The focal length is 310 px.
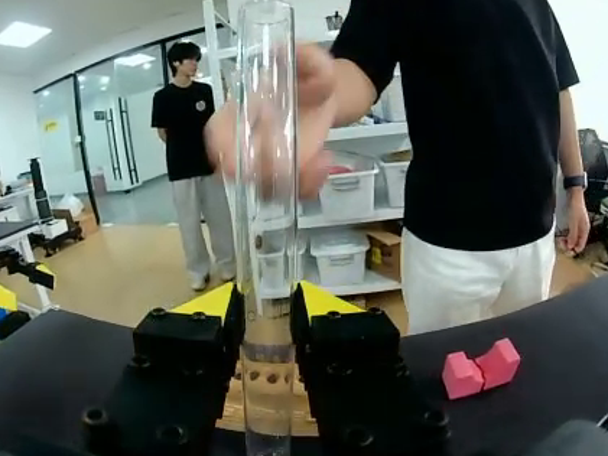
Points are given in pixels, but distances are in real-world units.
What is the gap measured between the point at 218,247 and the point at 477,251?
1.958 m

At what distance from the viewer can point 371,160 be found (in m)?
1.328

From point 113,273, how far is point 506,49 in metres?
2.961

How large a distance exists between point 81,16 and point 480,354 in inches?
157.80

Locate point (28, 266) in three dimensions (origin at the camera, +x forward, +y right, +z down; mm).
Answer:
(284, -362, 74)

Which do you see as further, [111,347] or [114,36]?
[114,36]

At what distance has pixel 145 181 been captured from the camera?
12.101ft

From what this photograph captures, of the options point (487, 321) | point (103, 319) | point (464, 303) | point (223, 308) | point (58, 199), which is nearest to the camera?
point (223, 308)

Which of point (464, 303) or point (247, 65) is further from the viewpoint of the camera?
point (464, 303)

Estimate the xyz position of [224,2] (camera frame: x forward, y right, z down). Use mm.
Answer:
(2361, -767, -2239)

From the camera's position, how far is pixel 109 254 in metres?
2.767

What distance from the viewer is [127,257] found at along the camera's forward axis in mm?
2687

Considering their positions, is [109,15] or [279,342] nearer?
[279,342]

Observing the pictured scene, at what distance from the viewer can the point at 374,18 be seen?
36.8 centimetres

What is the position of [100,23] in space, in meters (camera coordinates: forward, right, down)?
(2.377, -2.388, -2.313)

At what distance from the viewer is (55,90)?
3175mm

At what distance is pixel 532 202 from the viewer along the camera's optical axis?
404 mm

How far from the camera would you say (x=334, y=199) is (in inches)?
54.48

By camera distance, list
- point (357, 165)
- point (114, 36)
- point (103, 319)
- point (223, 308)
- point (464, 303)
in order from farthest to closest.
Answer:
1. point (114, 36)
2. point (103, 319)
3. point (357, 165)
4. point (464, 303)
5. point (223, 308)

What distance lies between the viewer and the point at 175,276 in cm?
231.4

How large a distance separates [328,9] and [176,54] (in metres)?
1.015

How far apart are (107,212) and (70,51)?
2.514 metres

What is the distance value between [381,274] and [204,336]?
5.543ft
